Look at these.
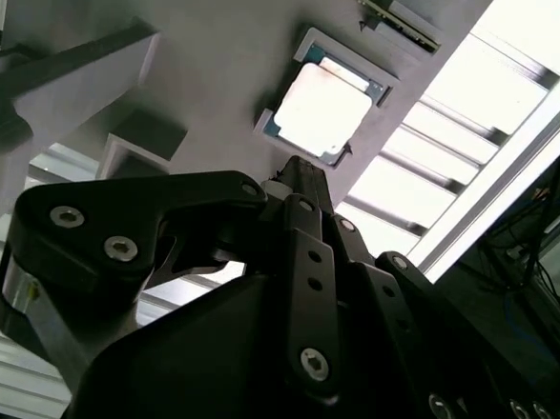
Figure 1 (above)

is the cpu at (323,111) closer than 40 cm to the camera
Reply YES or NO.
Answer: YES.
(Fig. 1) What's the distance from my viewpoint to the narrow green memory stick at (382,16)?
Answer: 17.6 cm.
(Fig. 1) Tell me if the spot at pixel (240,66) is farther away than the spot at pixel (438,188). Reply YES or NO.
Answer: NO.
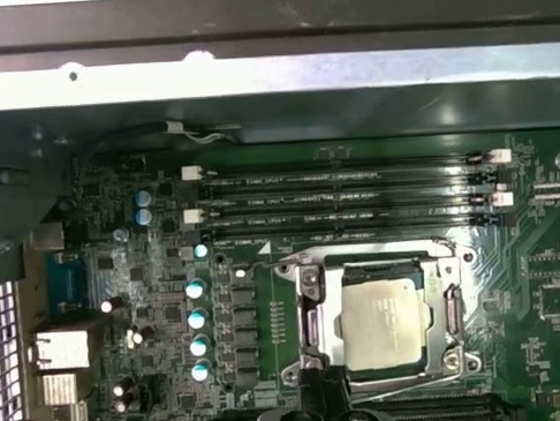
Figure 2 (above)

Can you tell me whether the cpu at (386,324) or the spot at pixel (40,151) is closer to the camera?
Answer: The spot at pixel (40,151).
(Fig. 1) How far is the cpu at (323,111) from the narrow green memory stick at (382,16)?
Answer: 5.3 cm.
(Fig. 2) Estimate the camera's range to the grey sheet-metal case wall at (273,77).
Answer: 8.3 cm.
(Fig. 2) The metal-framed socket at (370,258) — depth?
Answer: 23.0 cm.
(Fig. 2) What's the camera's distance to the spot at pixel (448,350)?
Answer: 22.8 cm.
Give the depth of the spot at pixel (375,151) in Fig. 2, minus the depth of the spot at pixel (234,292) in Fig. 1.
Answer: 15.0 cm.
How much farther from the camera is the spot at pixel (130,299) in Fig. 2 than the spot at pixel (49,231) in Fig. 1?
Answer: 16.7 cm.
